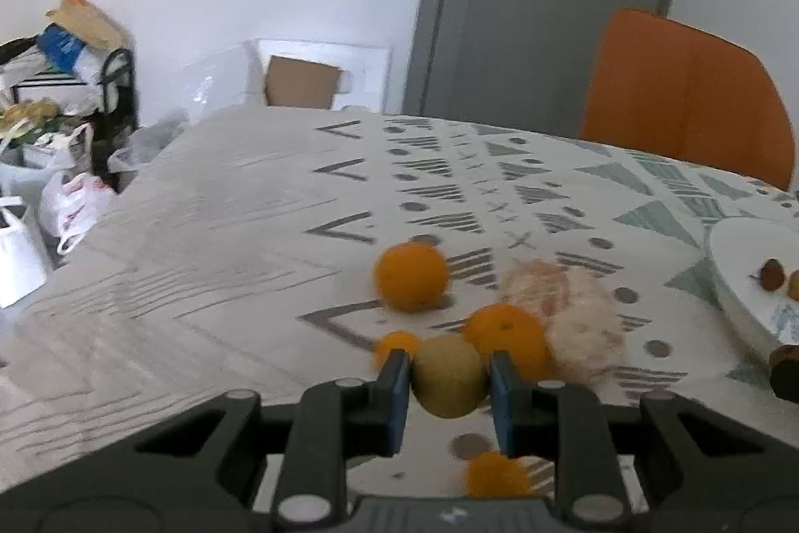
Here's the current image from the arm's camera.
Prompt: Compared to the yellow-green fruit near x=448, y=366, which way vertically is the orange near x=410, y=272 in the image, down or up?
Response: Up.

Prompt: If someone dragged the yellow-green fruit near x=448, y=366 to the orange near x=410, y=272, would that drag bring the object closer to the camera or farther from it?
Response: Farther.

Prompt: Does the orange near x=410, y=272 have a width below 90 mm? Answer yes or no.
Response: Yes.

